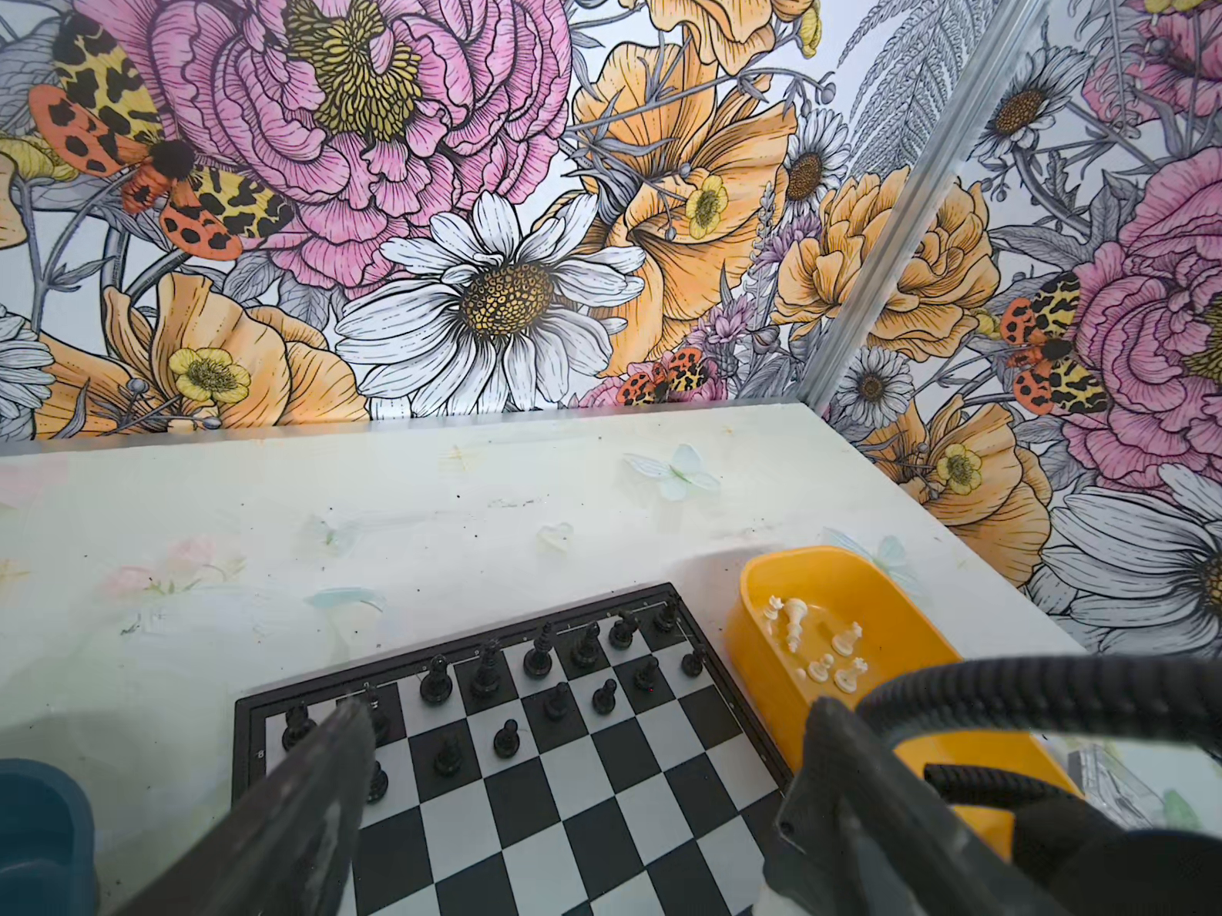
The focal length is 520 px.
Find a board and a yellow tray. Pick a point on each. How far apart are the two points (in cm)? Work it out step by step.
Board: pixel (622, 817), depth ≈ 30.5 cm
Yellow tray: pixel (828, 577), depth ≈ 48.4 cm
Gap across the image ≈ 22.0 cm
Depth gap = 48.4 − 30.5 = 17.9 cm
Straight-line distance = √(gap across the image² + depth gap²) = √(22.0² + 17.9²) = 28.4 cm
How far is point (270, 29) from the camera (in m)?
0.370
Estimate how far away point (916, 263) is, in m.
0.751
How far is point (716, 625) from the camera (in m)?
0.460
